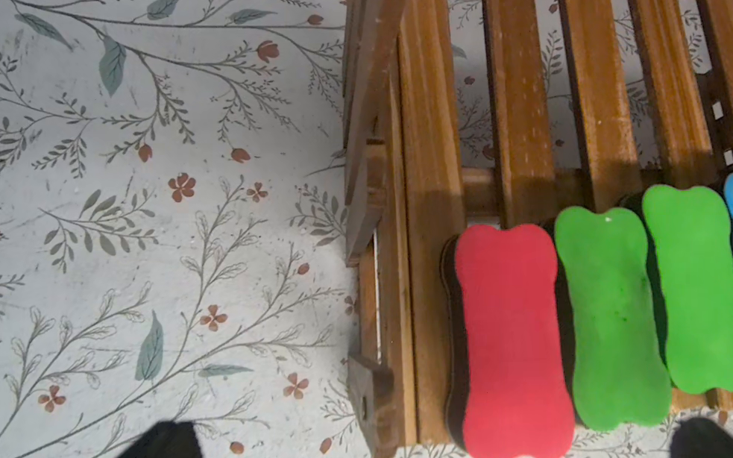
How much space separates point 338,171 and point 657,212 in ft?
0.700

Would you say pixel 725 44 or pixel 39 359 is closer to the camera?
pixel 725 44

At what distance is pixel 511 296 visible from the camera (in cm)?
16.5

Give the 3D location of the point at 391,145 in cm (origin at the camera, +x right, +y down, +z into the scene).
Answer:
(1.0, -3.1, 19.0)

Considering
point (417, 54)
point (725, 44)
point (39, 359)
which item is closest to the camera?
point (417, 54)

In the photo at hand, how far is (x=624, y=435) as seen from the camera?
33.1 cm

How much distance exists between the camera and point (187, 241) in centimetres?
32.8

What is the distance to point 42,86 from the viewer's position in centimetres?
33.6

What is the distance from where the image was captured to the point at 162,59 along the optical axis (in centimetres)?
34.6

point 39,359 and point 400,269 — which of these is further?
point 39,359

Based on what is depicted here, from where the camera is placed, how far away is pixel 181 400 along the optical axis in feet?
1.028

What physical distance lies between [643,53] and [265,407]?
0.274 m

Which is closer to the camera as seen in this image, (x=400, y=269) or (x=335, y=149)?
(x=400, y=269)

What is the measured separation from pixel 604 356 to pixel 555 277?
0.028m

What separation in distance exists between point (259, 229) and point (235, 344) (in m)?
0.066

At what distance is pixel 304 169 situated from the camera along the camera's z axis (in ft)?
1.124

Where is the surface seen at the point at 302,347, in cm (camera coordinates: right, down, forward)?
(-3.6, 6.5, 32.4)

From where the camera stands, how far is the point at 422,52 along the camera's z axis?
0.199 metres

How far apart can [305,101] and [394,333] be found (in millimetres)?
217

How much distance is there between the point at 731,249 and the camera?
0.596 feet

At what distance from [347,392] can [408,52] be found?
20.2 centimetres

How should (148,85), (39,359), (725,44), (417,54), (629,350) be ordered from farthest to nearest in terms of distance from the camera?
(148,85)
(39,359)
(725,44)
(417,54)
(629,350)

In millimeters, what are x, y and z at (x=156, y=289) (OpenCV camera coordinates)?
(-122, 31, 322)
